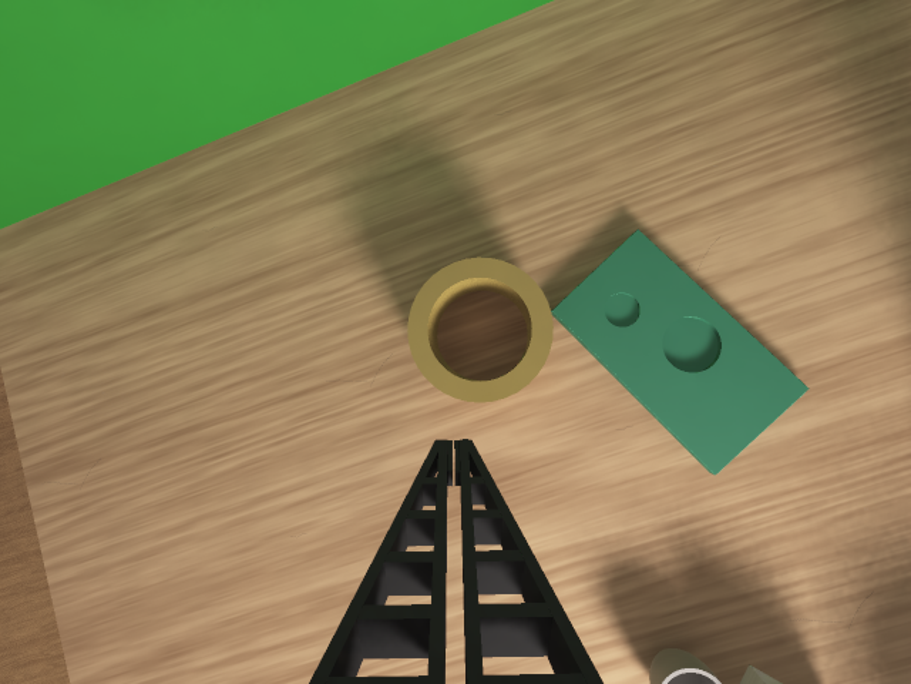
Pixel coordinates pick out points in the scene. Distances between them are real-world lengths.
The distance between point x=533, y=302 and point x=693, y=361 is 14 centimeters.
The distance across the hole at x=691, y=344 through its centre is 4 centimeters.
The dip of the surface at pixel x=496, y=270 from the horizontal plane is 0 degrees.
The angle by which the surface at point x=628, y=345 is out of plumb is 90 degrees.
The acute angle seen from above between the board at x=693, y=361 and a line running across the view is 47 degrees.
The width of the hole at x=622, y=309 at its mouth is 3 centimeters.
